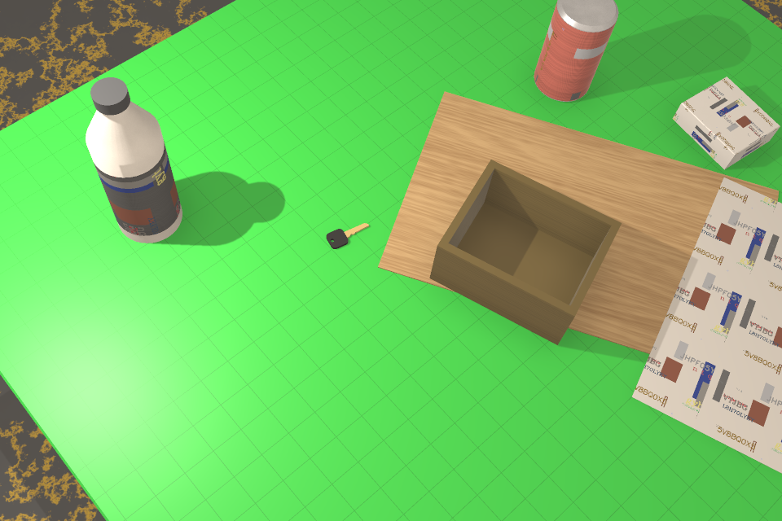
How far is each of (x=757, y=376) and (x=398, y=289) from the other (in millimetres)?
364

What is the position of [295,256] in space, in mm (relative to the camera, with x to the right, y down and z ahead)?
(-98, -5, 886)

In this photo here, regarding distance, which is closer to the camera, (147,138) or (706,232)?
(147,138)

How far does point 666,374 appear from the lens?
0.849 meters

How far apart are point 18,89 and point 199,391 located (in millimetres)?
1544

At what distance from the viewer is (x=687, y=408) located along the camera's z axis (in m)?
0.834

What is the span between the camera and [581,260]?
901 millimetres

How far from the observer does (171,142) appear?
94.3 cm

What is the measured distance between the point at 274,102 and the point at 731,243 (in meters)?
0.523

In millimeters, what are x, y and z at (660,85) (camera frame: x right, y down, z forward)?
(320, -209, 1031)

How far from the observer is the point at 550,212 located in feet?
2.893

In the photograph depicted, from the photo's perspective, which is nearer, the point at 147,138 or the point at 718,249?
the point at 147,138

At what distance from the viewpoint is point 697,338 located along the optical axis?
87.1 centimetres

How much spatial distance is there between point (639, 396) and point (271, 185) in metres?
0.433

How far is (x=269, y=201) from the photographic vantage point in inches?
36.02

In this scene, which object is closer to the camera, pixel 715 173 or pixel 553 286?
pixel 553 286

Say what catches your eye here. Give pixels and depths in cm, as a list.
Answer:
- bin (524,249): 90.3 cm
- box (725,122): 97.2 cm

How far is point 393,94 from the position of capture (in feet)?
3.266
